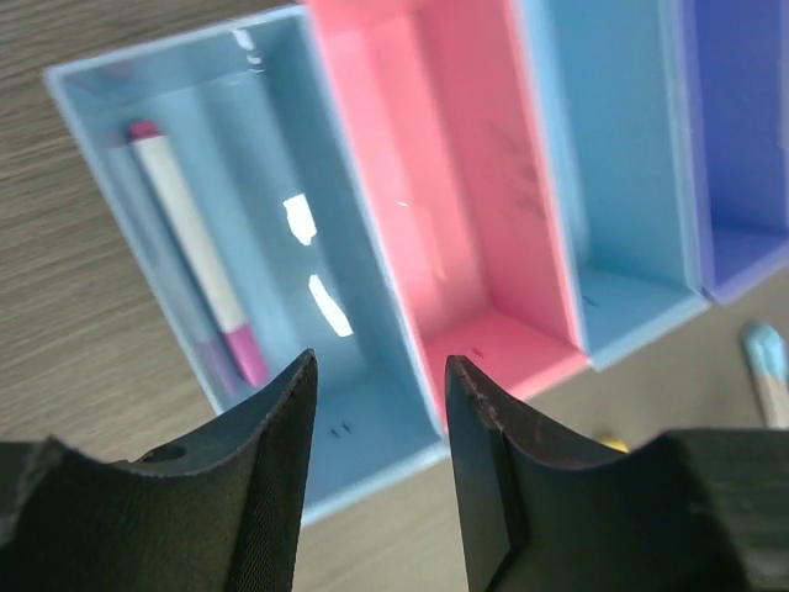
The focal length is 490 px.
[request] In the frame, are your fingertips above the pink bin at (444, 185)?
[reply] Nope
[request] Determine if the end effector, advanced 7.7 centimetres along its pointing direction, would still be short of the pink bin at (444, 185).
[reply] Yep
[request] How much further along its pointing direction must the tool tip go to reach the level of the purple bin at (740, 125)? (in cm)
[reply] 15.2 centimetres
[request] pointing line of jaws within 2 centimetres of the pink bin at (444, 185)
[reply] Nope
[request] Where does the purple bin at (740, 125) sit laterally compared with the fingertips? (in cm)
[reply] Right: 18.9 centimetres
